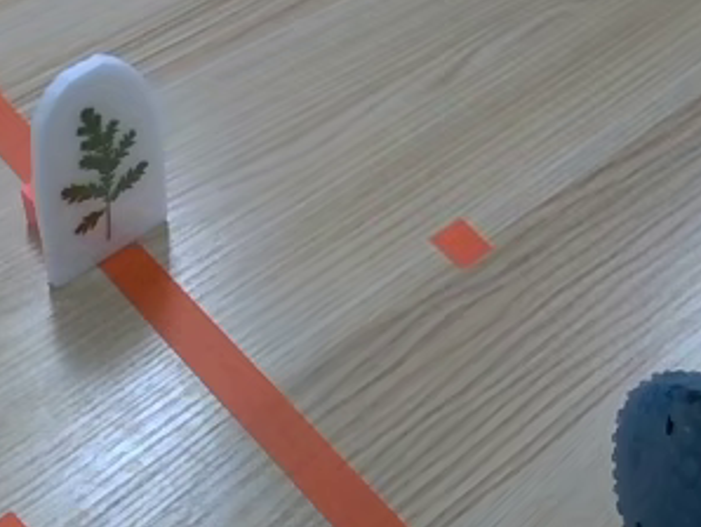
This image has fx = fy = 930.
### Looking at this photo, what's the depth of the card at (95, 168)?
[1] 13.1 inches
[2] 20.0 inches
[1]

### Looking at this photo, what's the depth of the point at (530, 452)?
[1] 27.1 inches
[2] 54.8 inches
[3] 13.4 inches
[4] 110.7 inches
[3]

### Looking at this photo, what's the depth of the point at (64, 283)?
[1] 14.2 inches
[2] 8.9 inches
[1]

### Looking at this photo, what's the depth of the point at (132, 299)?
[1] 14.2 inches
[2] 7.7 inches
[1]

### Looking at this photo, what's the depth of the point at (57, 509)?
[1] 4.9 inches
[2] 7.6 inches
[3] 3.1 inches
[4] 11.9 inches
[4]

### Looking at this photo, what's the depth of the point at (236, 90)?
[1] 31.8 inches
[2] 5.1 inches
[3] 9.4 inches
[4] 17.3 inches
[4]

